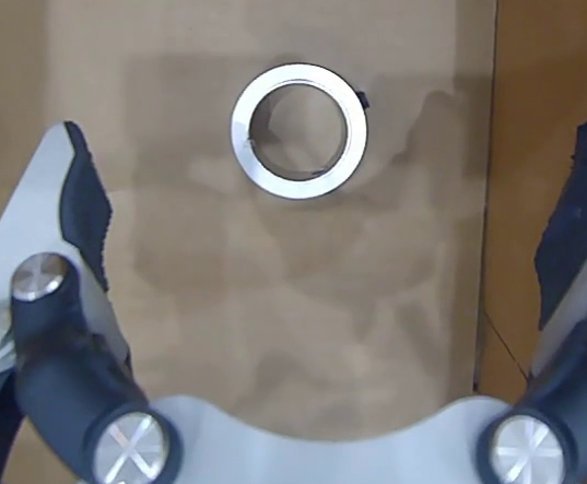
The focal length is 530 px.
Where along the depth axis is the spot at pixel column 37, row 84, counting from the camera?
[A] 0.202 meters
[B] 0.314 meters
[A] 0.202 meters
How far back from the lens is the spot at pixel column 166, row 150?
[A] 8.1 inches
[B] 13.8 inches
[A] 8.1 inches
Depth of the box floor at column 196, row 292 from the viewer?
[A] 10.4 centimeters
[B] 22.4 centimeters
[B] 22.4 centimeters
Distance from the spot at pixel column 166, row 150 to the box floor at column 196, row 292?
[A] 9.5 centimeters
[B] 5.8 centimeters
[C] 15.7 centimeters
[B] 5.8 centimeters
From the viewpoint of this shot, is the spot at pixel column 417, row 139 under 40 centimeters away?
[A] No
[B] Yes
[B] Yes
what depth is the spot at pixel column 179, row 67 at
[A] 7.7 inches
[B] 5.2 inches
[A] 7.7 inches
